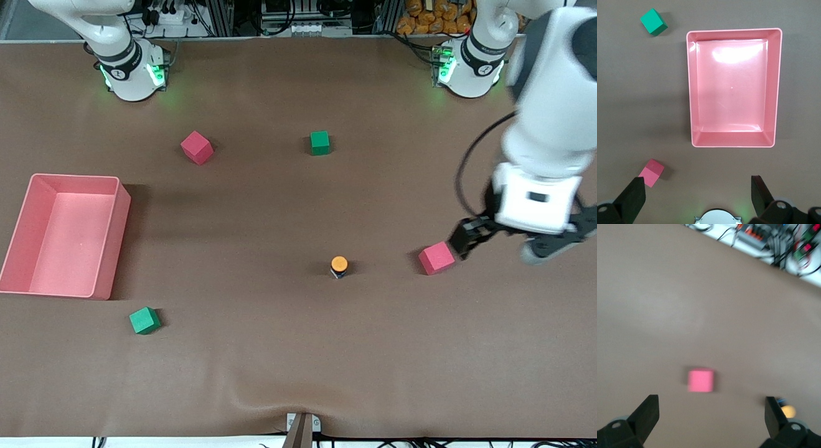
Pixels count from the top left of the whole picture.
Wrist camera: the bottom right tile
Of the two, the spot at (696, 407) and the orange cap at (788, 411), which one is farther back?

The spot at (696, 407)

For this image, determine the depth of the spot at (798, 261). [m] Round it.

Around 0.57 m

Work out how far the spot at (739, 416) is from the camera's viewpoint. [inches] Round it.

Around 22 in

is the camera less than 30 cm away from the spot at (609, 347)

No

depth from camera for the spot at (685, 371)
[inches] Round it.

Around 23 in

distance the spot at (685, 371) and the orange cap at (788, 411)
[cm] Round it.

Around 33 cm

